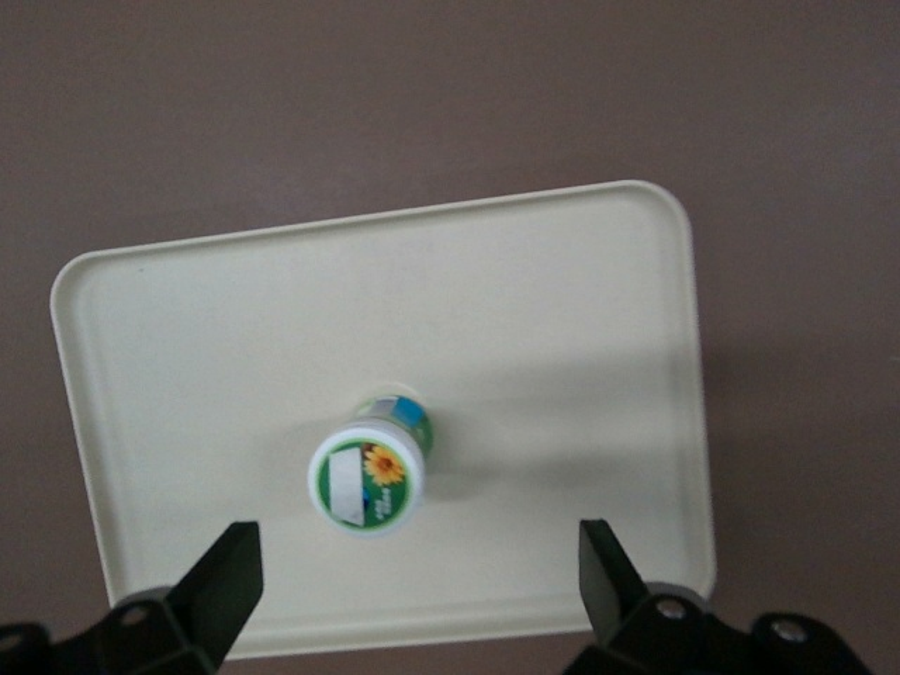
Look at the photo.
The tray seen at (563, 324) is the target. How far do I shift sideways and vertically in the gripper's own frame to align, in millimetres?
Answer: The gripper should go 72 millimetres right and 40 millimetres up.
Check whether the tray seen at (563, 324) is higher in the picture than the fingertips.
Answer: Yes.
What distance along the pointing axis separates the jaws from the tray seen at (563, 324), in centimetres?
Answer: 17.5 centimetres from the fingertips.
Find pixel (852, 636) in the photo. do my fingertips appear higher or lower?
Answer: The fingertips are higher in the photo.
